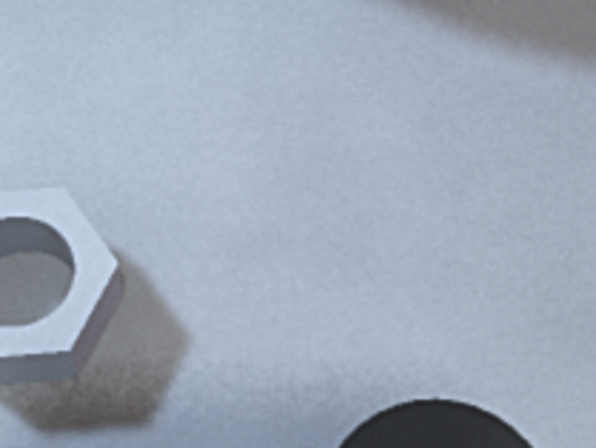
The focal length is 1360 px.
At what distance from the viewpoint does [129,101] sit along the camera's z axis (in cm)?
17.1

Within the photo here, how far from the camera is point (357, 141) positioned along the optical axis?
170 millimetres

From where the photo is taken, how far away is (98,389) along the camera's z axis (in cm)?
15.6

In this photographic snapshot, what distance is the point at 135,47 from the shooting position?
174mm

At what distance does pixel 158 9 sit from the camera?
0.579 ft

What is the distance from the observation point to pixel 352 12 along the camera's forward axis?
0.18 metres

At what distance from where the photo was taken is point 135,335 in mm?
159

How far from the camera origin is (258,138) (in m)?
0.17

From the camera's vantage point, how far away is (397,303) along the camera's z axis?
0.532ft
